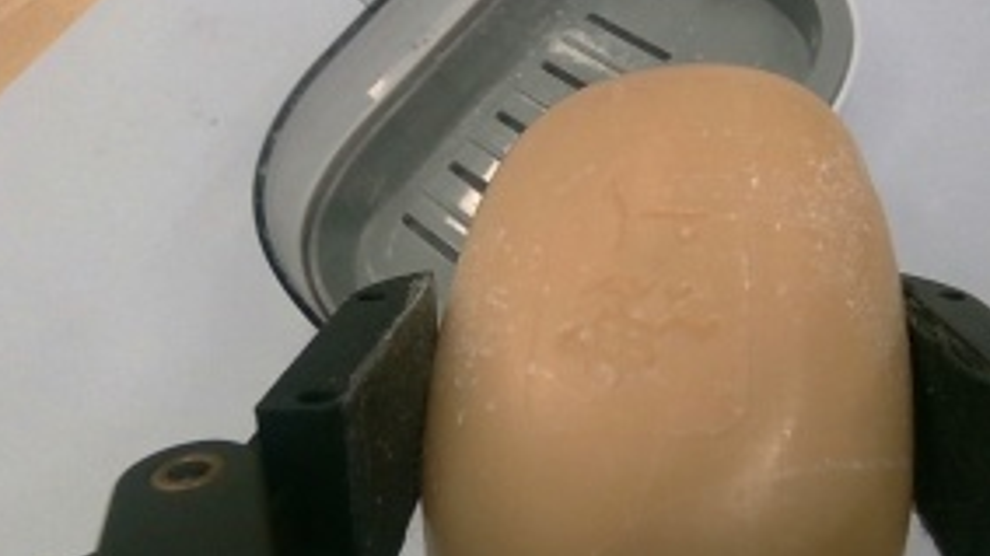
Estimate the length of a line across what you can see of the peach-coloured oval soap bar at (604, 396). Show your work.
Real size ≈ 5.4 cm
Opposite edges: (432, 396), (907, 396)
Size in pixels = 907 - 432 = 475 px
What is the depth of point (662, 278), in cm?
8.0
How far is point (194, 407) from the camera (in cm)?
19.7
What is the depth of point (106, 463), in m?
0.195
